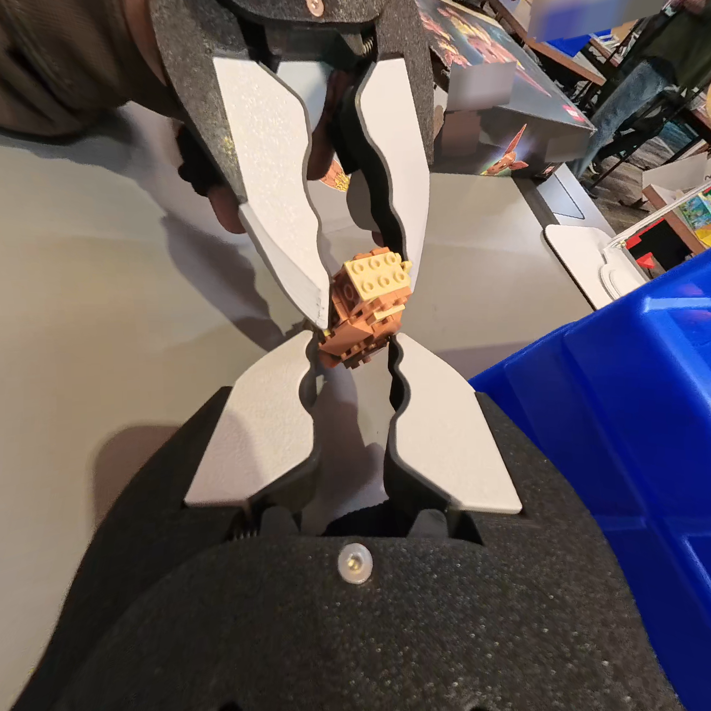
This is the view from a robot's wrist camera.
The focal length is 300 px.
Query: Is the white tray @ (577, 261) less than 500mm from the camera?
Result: Yes
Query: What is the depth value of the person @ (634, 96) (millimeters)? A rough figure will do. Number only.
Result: 2046
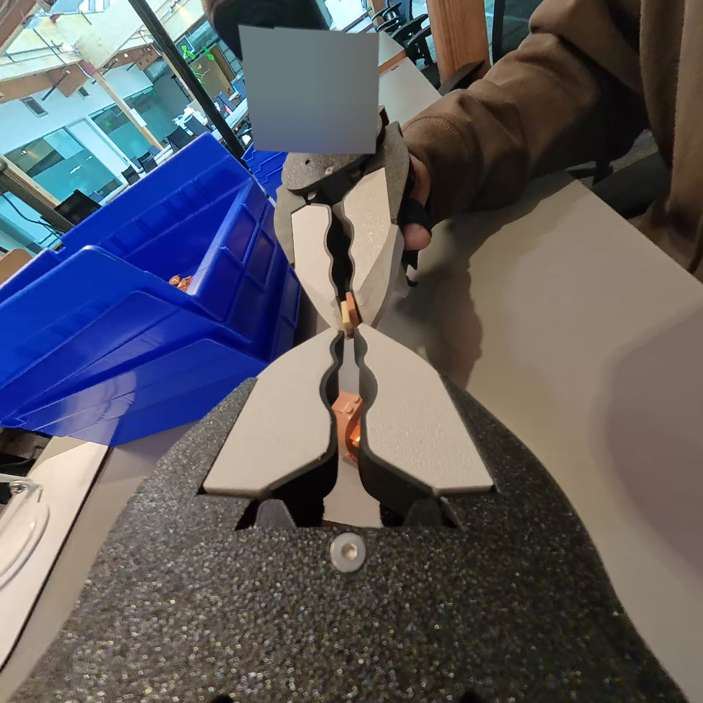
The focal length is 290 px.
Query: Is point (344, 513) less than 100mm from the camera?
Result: No
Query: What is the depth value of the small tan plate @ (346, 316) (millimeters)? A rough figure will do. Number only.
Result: 143
